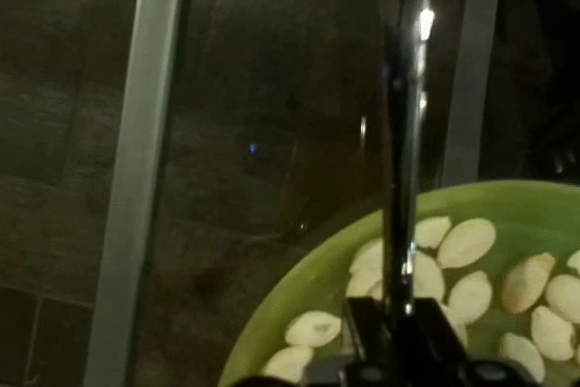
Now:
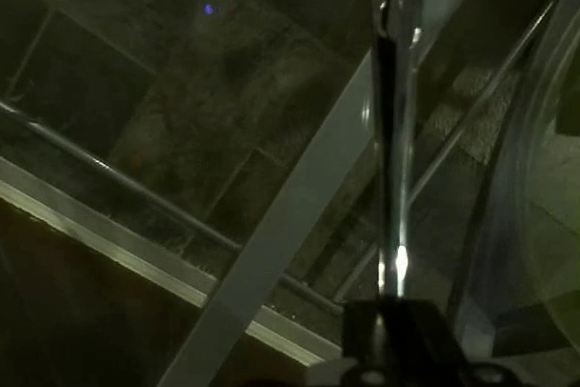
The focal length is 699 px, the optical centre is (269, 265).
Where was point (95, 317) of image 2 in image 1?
out of view
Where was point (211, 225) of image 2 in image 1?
out of view
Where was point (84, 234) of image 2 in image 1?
out of view
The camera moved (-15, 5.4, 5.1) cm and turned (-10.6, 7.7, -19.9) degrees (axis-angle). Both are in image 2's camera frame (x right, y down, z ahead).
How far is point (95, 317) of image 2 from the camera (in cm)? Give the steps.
Match in image 1: out of view, so can't triangulate
Depth by eye ≈ 73.9 cm
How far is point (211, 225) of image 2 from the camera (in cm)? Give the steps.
Match in image 1: out of view, so can't triangulate
Depth by eye ≈ 96.7 cm
